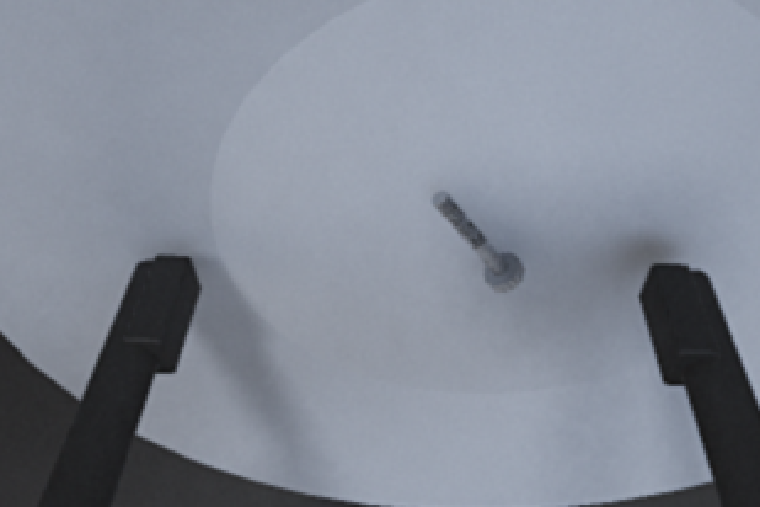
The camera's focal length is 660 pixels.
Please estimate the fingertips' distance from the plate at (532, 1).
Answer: 6.6 centimeters
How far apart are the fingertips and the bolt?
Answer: 1.9 centimeters
